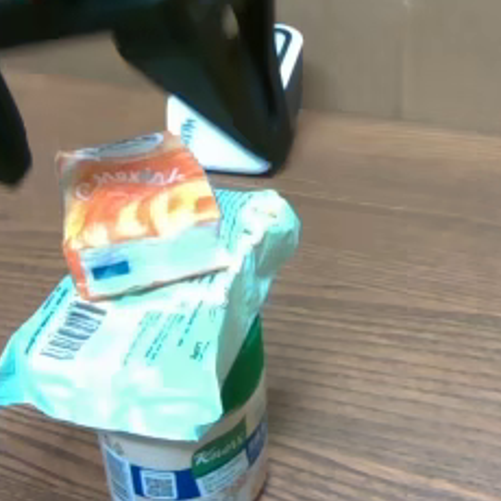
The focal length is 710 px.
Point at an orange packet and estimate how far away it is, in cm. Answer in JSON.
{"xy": [142, 225], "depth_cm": 24.1}
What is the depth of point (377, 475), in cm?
30.4
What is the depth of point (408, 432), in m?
0.33
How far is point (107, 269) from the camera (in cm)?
23.7
